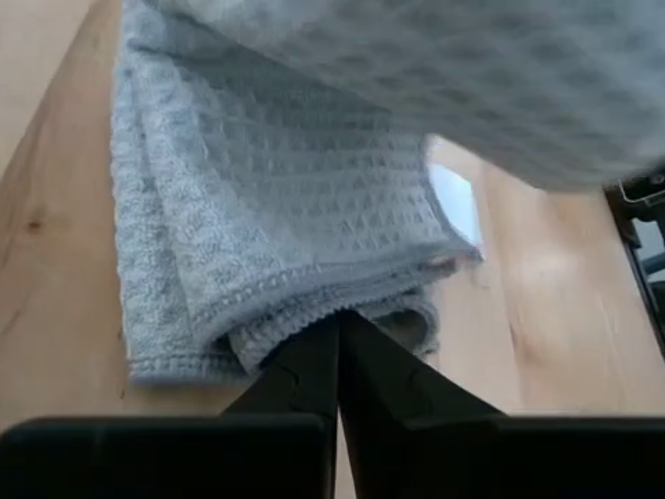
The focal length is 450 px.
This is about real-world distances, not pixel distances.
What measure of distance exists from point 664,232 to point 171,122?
33.4 cm

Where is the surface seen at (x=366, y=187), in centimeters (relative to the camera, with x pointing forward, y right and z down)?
(11.0, 0.8, -1.5)

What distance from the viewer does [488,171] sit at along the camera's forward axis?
0.756 feet

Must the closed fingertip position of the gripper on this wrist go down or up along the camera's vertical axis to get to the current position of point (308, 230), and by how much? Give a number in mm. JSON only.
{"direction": "up", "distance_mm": 24}

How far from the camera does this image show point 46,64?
10.8cm

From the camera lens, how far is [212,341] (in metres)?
0.095

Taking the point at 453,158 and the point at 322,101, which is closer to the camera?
the point at 322,101

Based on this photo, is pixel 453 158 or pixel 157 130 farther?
pixel 453 158

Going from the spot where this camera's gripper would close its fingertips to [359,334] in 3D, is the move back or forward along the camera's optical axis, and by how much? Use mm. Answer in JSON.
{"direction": "back", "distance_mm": 21}

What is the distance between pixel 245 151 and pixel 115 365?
54 millimetres

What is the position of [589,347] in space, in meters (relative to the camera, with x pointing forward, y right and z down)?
(0.223, 0.122, 0.047)

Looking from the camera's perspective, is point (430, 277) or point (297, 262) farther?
point (430, 277)

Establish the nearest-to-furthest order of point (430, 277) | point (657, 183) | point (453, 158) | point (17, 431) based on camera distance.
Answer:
1. point (17, 431)
2. point (430, 277)
3. point (453, 158)
4. point (657, 183)

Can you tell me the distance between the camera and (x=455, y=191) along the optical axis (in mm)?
201

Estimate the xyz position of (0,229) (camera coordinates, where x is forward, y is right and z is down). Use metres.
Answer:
(0.087, -0.069, -0.004)

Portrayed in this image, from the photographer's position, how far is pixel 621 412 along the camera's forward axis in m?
0.219

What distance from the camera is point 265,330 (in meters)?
0.089

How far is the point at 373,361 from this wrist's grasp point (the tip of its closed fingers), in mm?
34

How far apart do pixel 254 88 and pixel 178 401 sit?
7.3 centimetres

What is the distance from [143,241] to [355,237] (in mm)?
48

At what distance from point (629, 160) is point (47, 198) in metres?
0.119

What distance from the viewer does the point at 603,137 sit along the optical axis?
0.084m

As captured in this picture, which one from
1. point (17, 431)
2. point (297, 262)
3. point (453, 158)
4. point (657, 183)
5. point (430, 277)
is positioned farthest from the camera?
point (657, 183)

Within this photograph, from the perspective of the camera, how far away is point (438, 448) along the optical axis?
0.047m

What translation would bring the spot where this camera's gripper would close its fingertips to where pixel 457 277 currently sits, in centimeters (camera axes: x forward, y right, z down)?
(6.9, 4.8, -0.9)

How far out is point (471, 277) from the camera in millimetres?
185

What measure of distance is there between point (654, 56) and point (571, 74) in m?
0.012
